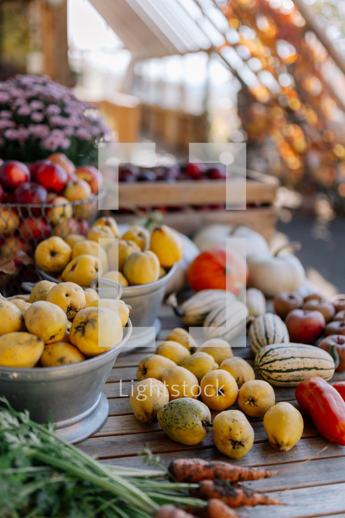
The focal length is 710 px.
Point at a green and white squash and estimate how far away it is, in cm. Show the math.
Position in the image: (292, 364)
Opposite edges: (254, 364), (334, 363)
Apparent size = sqrt((334 - 254)^2 + (364 - 363)^2) = 80 px
True size ≈ 14.2 cm
Distance from the camera = focal length * true size / apparent size = 710 * 14.2 / 80 = 126.0 cm
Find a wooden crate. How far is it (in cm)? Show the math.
Position in the image: (204, 197)
Opposite edges: (119, 199), (274, 206)
Apparent size = sqrt((274 - 119)^2 + (206 - 199)^2) = 155 px
True size ≈ 46.2 cm
Distance from the camera = focal length * true size / apparent size = 710 * 46.2 / 155 = 211.6 cm
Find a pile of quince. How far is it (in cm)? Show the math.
Position in the image: (207, 390)
Opposite edges: (138, 367), (301, 433)
Apparent size = sqrt((301 - 138)^2 + (433 - 367)^2) = 176 px
True size ≈ 29.0 cm
Distance from the camera = focal length * true size / apparent size = 710 * 29.0 / 176 = 117.0 cm
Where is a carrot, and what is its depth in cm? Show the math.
Position in the image: (213, 471)
Opposite edges: (168, 469), (274, 474)
Apparent size = sqrt((274 - 168)^2 + (474 - 469)^2) = 106 px
True size ≈ 15.0 cm
Distance from the camera = focal length * true size / apparent size = 710 * 15.0 / 106 = 100.5 cm
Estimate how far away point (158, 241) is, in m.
1.435
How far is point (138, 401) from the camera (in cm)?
114.6
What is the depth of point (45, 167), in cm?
153.6
